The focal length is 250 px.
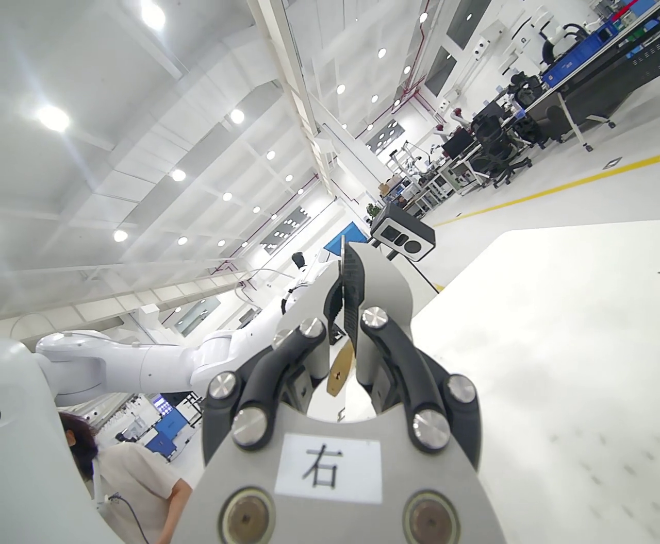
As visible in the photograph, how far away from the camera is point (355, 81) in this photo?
4.93m

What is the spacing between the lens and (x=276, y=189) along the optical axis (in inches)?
248.23

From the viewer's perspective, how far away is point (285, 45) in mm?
2806

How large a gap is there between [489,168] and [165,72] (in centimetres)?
455.8

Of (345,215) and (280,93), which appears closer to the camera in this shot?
(280,93)

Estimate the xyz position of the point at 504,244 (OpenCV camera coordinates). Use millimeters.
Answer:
(405, -49, 579)

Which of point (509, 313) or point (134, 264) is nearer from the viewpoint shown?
point (509, 313)

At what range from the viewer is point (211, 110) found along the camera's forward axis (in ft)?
10.67

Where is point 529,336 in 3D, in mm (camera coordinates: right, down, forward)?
(266, 96, 328)

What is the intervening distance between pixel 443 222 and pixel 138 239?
558.0 centimetres

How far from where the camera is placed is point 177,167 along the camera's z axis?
3632 mm

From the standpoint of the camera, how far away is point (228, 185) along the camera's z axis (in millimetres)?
4835

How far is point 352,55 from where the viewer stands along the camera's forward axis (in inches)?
167.21

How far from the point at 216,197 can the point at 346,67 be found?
3.50 metres

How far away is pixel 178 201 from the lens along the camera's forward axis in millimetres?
4186

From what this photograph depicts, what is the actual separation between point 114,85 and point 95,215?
1.84 meters

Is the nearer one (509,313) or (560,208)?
(509,313)

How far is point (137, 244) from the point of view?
4.21 m

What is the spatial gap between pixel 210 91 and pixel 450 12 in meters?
5.23

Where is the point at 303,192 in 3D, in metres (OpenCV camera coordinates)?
(-0.835, -2.005, 6.796)

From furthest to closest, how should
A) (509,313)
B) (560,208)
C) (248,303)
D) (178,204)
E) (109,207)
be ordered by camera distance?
(248,303) → (178,204) → (109,207) → (560,208) → (509,313)

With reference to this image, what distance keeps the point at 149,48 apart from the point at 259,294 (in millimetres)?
5146

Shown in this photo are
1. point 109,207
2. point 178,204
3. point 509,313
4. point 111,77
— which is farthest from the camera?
point 178,204
